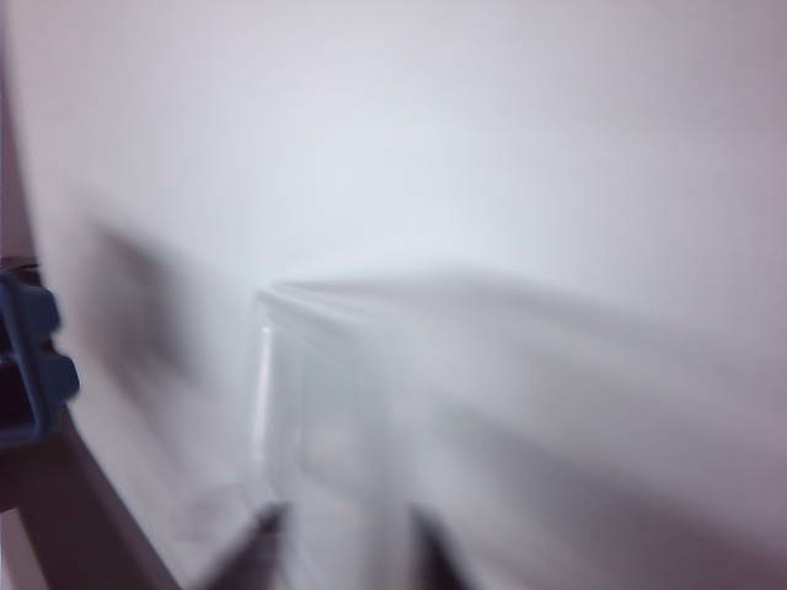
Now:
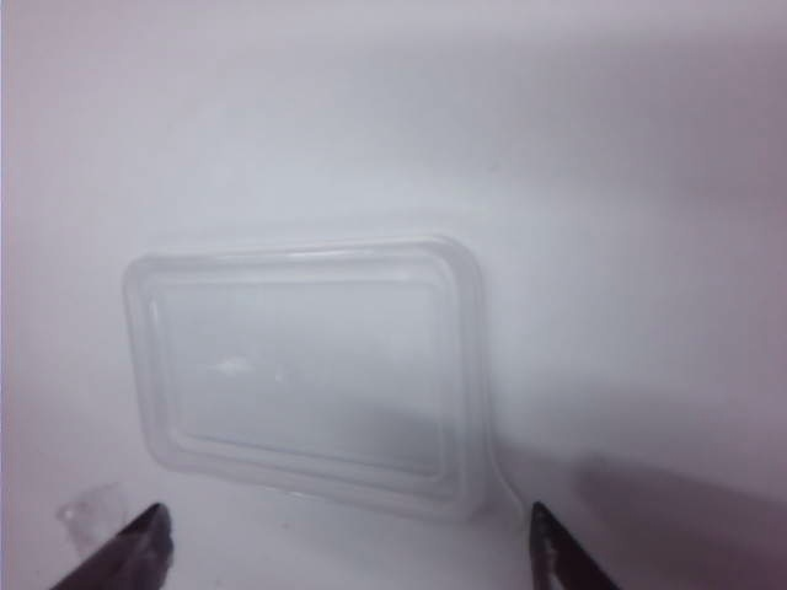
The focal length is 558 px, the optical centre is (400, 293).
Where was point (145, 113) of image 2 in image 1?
[365, 25]
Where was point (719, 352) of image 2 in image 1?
out of view
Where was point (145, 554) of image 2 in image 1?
on the gripper
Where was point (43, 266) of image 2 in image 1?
[257, 216]
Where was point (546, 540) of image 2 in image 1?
on the gripper
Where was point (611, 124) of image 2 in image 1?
out of view
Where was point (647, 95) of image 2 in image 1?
out of view
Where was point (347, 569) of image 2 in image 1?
out of view
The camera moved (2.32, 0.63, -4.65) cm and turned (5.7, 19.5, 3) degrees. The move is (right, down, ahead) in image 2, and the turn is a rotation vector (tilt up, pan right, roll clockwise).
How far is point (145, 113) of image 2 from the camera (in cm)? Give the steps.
Match in image 1: (365, 25)
Lens distortion: small
With the camera's turn undone = (365, 25) rotated by (-5.7, -19.5, -3) degrees = (154, 78)
Parallax in y = 78 − 113 = -35 px
Pixels from centre = 78 − 293 = -215 px
Depth = (focal length × move down − pixels from centre × move ahead) / parallax = (558 × 0.63 − (-215) × (-4.65)) / (-35) = (351.54 − 999.75) / (-35) = -648.21 / (-35) = 18.5 cm
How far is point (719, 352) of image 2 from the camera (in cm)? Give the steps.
Match in image 1: out of view, so can't triangulate
Estimated depth ≈ 11.2 cm
